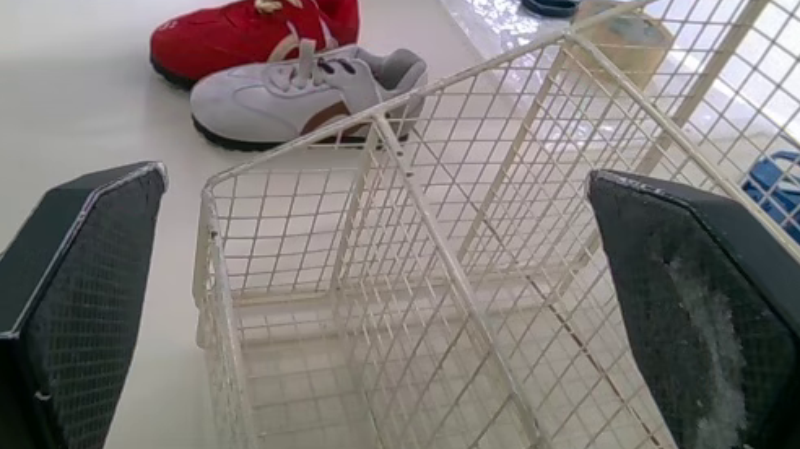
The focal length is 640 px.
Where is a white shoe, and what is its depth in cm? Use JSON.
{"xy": [251, 106], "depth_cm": 40.2}
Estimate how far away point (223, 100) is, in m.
0.41
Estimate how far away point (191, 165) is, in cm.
40.1
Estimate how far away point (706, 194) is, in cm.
7.9
